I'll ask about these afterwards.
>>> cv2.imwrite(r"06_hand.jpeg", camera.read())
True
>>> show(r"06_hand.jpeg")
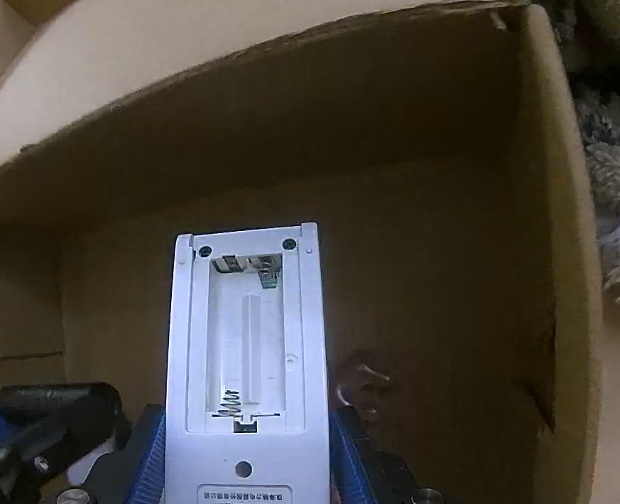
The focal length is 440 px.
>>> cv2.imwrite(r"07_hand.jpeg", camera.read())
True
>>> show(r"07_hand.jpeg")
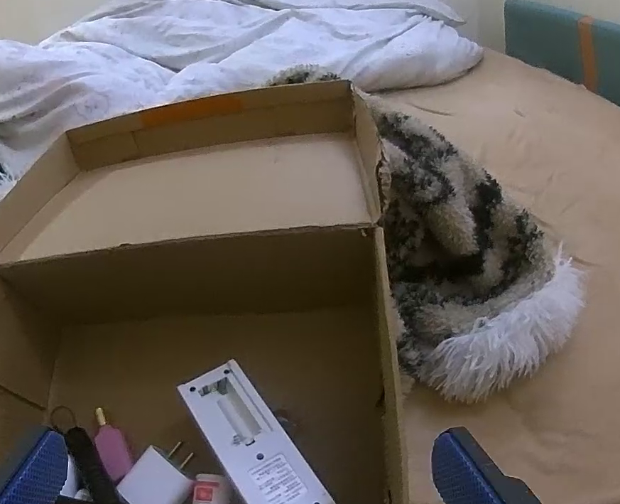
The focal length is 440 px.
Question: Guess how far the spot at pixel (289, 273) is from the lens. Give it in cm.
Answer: about 28.7 cm

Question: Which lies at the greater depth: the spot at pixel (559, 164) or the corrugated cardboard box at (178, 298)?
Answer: the spot at pixel (559, 164)

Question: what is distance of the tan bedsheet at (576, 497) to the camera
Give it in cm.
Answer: about 22.5 cm

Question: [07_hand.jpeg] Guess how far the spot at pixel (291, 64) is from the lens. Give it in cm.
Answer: about 96.3 cm

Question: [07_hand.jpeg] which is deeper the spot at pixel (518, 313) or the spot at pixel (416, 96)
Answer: the spot at pixel (416, 96)

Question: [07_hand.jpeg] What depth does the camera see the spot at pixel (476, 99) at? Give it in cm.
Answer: about 92.7 cm

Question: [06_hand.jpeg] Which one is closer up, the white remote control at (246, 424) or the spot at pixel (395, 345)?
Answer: the white remote control at (246, 424)

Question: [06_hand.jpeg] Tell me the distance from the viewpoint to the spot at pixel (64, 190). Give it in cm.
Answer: about 17.3 cm

